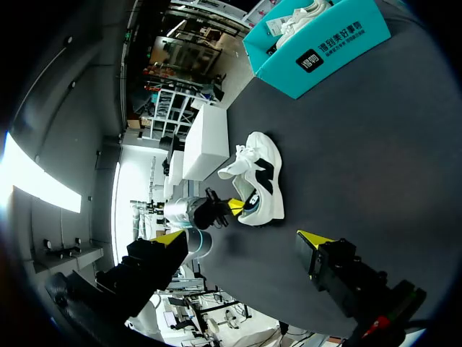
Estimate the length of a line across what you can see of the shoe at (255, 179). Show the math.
Real span ≈ 23.1 cm
Opposite edges: (241, 146), (273, 218)
Span in pixels = sqrt((273 - 241)^2 + (218 - 146)^2) = 79 px
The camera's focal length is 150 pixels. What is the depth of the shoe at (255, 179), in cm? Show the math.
Depth = focal length * real span / span in pixels = 150 * 23.1 / 79 = 43.9 cm
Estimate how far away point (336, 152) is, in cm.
28.6
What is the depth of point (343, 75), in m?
0.25
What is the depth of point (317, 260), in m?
0.07
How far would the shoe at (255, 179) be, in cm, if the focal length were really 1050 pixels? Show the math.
Depth = focal length * real span / span in pixels = 1050 * 23.1 / 79 = 307.0 cm
